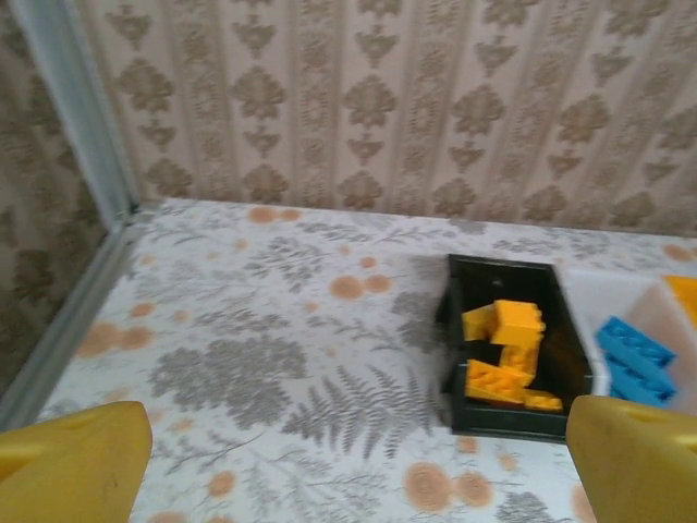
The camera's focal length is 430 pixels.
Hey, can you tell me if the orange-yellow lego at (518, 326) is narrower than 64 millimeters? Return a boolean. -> true
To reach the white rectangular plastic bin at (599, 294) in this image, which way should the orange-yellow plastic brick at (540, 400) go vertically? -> up
